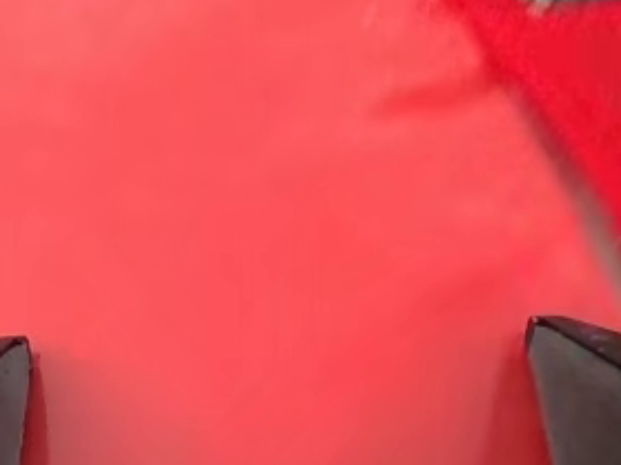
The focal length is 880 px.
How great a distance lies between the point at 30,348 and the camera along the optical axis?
133mm

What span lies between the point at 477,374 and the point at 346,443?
24mm

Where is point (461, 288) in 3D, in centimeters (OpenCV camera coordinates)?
(2.4, 0.9, 14.7)

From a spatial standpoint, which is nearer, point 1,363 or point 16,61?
point 1,363

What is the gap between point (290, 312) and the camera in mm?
140

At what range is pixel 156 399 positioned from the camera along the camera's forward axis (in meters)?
0.129

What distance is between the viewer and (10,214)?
148 millimetres

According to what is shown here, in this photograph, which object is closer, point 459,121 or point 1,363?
point 1,363

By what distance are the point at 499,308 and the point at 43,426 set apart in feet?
0.245

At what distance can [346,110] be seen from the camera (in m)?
0.166

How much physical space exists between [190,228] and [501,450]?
0.062m

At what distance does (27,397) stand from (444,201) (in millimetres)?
78

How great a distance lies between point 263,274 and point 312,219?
0.57 inches

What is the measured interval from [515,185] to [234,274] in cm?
5.3

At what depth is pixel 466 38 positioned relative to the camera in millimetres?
177

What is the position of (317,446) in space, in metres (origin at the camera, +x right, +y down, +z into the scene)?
(0.001, 0.031, 0.128)

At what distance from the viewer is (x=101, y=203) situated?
151 millimetres

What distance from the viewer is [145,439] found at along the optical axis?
0.412 feet

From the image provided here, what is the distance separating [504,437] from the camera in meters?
0.130

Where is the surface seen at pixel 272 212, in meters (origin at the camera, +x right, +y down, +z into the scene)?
(-0.007, -0.003, 0.152)
